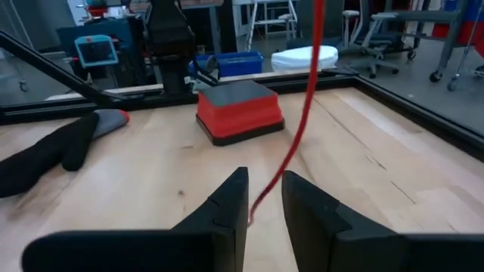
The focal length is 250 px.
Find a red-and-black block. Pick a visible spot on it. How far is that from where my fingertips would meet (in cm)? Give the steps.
Where the fingertips would meet: at (267, 179), depth: about 10.9 cm
Red-and-black block: at (239, 114), depth: about 33.0 cm
Forward = object depth - fingertip depth = 33.0 - 10.9 = 22.1 cm
Right of the fingertips: about -1.6 cm
Down from the fingertips: about -4.9 cm
Straight-line distance = sqrt(forward^2 + right^2 + down^2) = sqrt(22.1^2 + (-1.6)^2 + (-4.9)^2) = 22.7 cm
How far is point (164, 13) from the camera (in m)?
0.409
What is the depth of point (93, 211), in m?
0.240
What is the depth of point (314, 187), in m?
0.086
